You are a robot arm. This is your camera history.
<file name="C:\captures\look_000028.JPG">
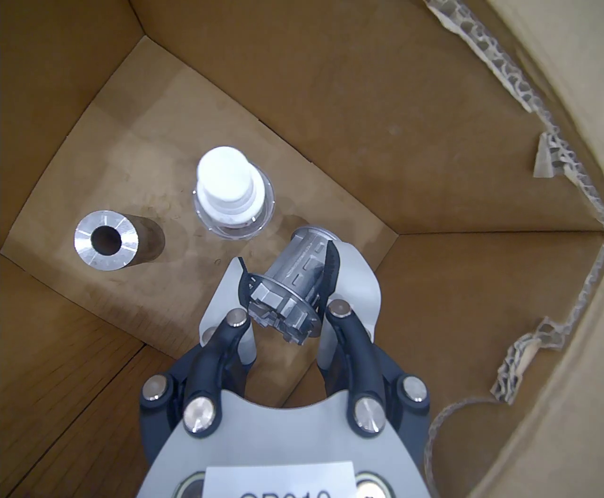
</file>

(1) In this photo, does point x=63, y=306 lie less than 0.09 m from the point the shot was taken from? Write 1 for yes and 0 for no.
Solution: 0
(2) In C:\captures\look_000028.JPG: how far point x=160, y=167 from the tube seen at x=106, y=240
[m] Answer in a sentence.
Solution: The distance is about 0.081 m.
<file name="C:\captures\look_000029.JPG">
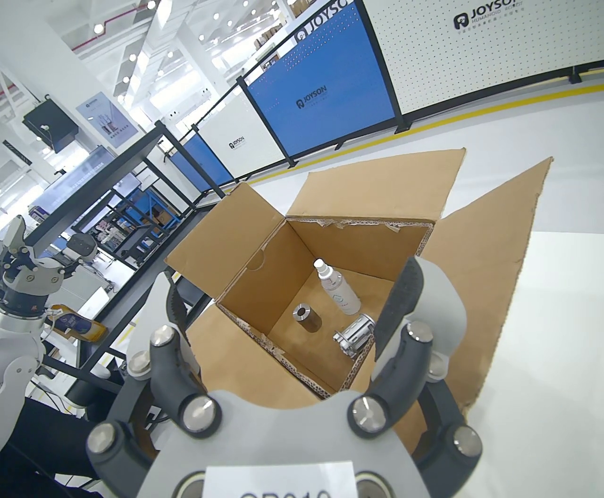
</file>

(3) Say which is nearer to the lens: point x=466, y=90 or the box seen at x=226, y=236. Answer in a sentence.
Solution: That would be the box seen at x=226, y=236.
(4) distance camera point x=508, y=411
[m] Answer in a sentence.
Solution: It's roughly 0.242 m from the lens.
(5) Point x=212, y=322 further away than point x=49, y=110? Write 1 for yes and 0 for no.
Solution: 0
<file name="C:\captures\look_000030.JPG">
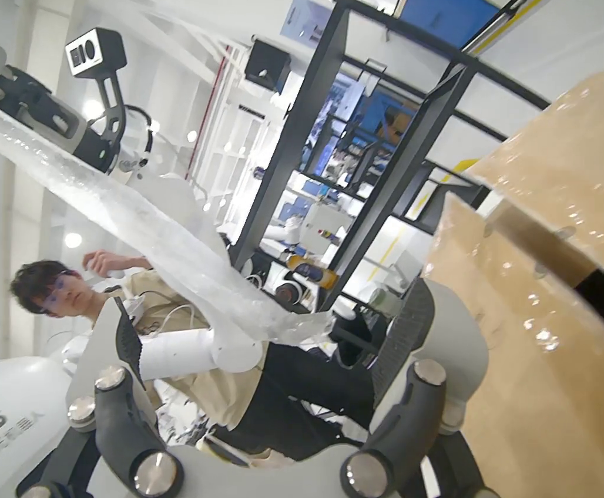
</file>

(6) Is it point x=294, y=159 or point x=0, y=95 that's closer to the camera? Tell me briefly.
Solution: point x=0, y=95
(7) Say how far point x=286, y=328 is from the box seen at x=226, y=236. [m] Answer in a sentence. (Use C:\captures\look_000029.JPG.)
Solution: My estimate is 0.233 m.
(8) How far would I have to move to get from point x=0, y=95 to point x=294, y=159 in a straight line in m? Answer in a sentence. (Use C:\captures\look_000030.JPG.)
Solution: They're about 0.872 m apart.
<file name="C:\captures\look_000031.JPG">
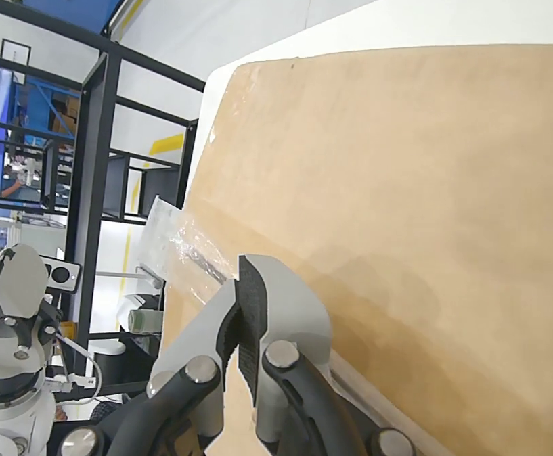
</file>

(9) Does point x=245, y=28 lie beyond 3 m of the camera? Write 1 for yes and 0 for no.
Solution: 0
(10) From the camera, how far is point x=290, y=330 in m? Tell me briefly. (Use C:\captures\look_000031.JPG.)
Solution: Somewhere near 0.085 m.
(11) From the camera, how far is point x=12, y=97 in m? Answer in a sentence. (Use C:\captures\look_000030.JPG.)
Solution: I'd estimate 0.233 m.
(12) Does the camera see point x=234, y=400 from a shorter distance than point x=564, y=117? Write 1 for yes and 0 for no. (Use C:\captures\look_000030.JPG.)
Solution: 0
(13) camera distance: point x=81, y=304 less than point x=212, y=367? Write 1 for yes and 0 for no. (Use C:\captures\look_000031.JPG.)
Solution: 0
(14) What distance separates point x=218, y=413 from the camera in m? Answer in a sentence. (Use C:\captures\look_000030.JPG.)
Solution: The camera is 0.732 m from point x=218, y=413.
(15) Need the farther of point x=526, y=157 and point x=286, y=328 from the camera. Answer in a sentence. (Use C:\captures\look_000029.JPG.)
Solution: Point x=526, y=157 is more distant.
